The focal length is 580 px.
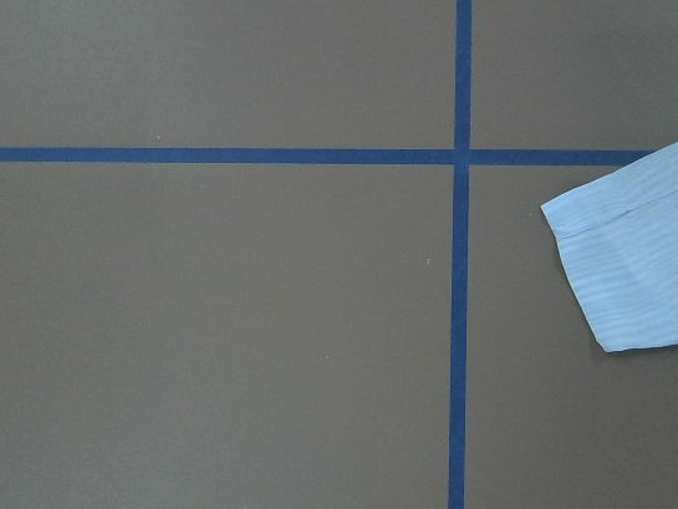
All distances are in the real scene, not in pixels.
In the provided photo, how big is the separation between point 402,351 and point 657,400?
15.7cm

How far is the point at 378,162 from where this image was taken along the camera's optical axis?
0.373 m

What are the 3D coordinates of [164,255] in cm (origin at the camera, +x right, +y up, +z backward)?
(-11.5, -0.1, -38.5)

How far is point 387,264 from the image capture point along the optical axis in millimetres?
369

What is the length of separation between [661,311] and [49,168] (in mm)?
406

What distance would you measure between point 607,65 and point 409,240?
0.543 ft

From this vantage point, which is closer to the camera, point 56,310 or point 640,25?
point 640,25

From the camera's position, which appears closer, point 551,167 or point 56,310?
point 551,167

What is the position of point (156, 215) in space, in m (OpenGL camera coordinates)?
(-0.121, 0.026, -0.387)

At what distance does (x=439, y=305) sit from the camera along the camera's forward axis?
36.5cm

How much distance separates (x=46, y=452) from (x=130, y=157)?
0.204 meters

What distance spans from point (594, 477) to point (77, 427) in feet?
1.089

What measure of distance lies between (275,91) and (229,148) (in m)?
0.048

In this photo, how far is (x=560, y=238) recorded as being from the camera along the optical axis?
357mm

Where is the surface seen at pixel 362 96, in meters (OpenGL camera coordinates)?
(0.015, 0.103, -0.375)

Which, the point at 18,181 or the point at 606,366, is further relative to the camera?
the point at 18,181

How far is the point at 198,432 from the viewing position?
37.8cm

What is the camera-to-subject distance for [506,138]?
0.364 m

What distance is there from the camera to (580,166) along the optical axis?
359 millimetres

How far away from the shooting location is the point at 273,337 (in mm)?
375

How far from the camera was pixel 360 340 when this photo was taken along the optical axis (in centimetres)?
36.9
